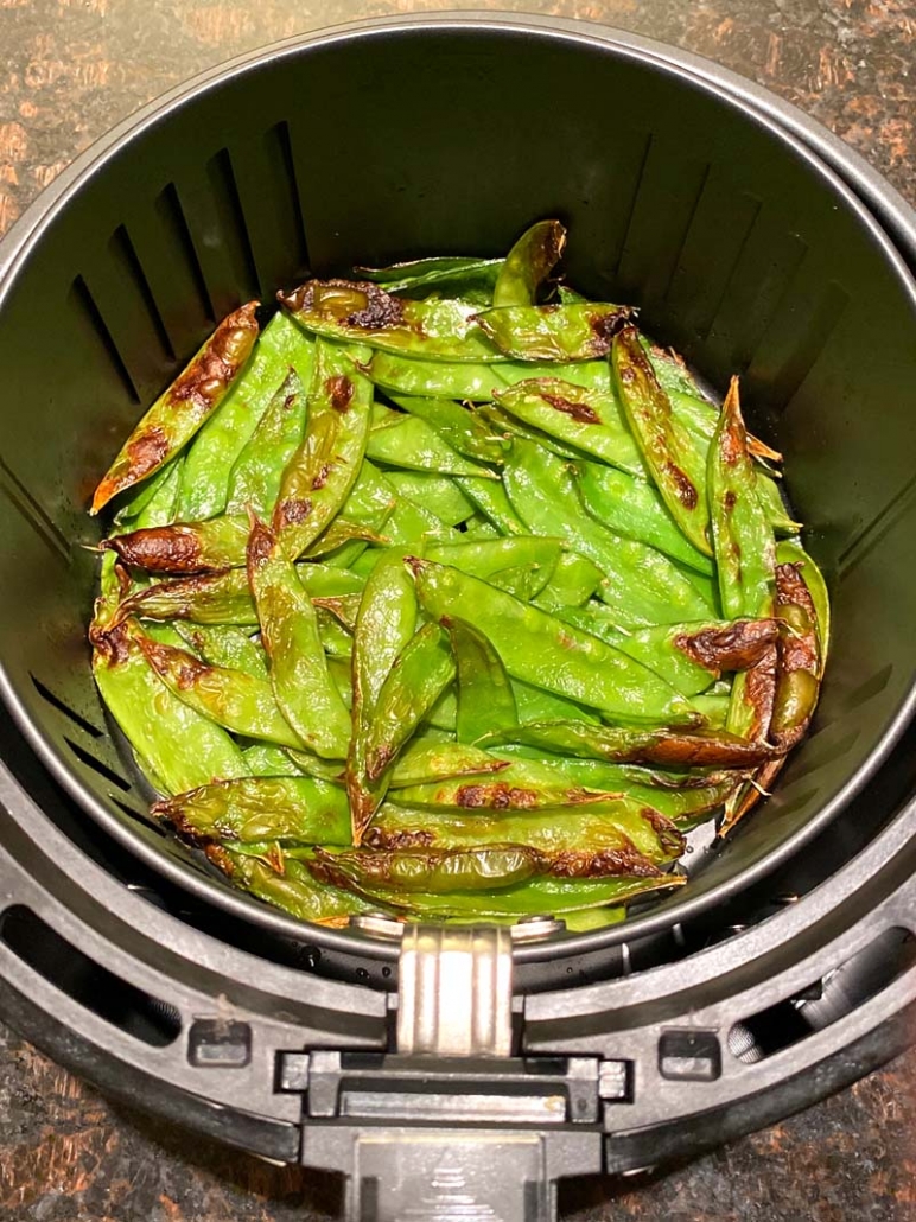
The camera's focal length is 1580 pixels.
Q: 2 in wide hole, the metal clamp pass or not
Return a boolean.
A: true
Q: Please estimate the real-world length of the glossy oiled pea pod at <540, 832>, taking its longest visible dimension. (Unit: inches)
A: Approximately 3.0 in.
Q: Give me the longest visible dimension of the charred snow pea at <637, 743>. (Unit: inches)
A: 2.8 in or so.
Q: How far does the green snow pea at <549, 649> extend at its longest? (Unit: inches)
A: Probably 3.2 in.
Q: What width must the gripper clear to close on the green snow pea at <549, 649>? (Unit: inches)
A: That'd be about 0.6 in.
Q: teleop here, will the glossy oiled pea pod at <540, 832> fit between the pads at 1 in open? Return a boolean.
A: true
